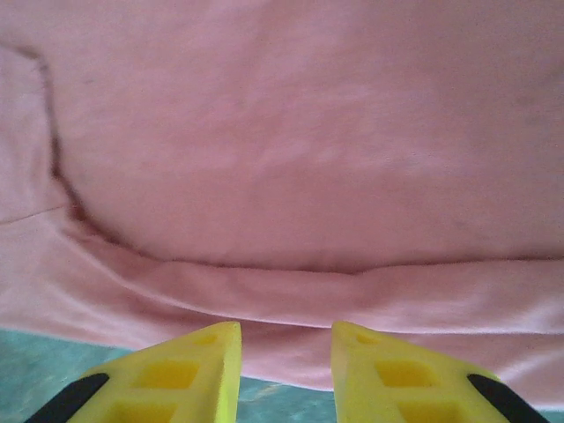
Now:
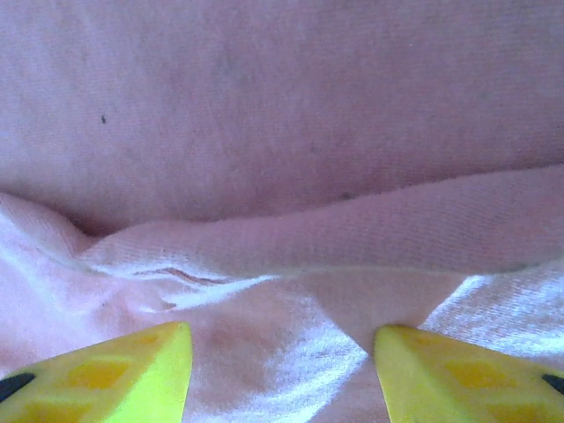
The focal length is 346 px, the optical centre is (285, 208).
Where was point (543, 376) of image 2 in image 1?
on the gripper
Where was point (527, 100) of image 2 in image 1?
out of view
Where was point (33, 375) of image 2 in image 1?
on the gripper
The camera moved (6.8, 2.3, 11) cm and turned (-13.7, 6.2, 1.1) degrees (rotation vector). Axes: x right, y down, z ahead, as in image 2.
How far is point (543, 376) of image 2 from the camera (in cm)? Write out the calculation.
Match in image 1: it moves with the camera, so can't triangulate
Estimated depth ≈ 6.3 cm
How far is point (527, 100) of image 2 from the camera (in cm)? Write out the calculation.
Match in image 1: out of view, so can't triangulate
Estimated depth ≈ 5.4 cm
